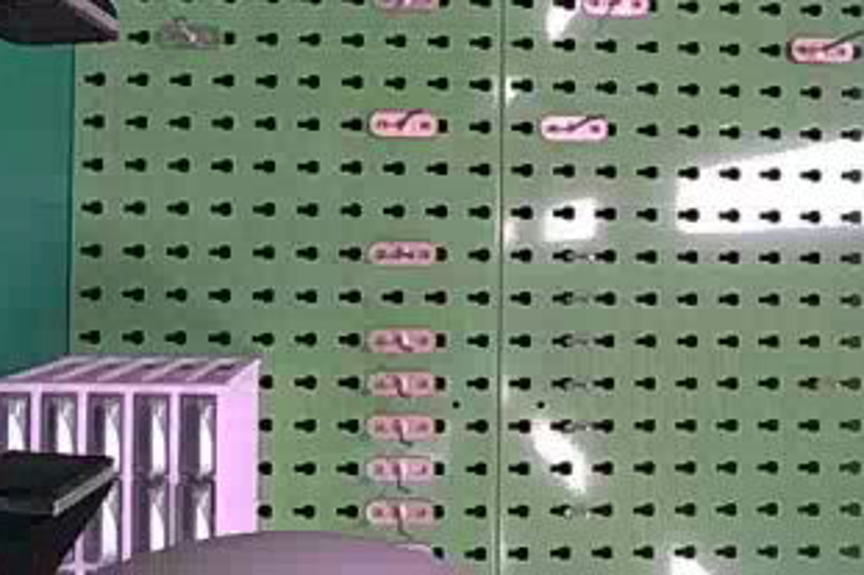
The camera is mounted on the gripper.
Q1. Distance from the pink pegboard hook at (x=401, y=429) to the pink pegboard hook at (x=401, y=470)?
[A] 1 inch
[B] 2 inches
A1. [B]

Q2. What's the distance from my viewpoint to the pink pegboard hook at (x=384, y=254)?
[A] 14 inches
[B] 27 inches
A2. [B]

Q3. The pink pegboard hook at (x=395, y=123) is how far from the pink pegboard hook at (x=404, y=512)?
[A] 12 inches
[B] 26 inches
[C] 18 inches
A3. [C]

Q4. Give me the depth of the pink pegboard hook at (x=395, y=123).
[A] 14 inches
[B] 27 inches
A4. [B]

